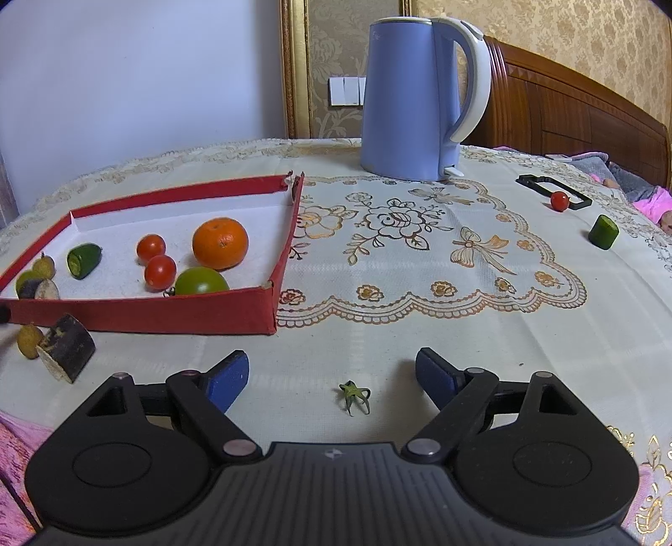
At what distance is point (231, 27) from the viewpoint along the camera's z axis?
0.699 metres

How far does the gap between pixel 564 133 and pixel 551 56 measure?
1.153 ft

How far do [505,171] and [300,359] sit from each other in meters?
0.498

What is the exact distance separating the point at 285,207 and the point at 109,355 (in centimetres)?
22.2

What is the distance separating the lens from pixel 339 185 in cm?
38.8

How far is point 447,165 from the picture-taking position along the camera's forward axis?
391 mm

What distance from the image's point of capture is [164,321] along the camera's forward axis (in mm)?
173

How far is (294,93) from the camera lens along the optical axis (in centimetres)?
78.3

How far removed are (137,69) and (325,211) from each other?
0.957 m

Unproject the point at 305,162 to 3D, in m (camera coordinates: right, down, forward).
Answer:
(-0.044, -0.191, 0.482)

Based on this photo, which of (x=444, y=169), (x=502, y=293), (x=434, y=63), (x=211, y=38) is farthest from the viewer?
(x=211, y=38)

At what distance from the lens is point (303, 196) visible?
14.16 inches

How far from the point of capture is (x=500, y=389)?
0.085 meters

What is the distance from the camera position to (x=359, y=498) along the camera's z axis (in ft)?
0.142

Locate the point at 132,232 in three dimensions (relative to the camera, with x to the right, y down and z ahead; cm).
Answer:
(-22.7, -5.4, 30.2)

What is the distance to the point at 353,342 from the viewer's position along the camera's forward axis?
0.585ft

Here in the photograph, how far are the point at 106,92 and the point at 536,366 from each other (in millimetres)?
1254

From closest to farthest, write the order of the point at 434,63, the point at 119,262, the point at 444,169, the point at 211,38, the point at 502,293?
the point at 502,293
the point at 119,262
the point at 434,63
the point at 444,169
the point at 211,38

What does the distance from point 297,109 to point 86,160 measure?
791 mm

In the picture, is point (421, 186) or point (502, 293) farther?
point (421, 186)

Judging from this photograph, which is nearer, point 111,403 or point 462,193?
point 111,403

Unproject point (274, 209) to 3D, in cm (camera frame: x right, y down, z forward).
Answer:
(-6.1, -7.4, 32.0)
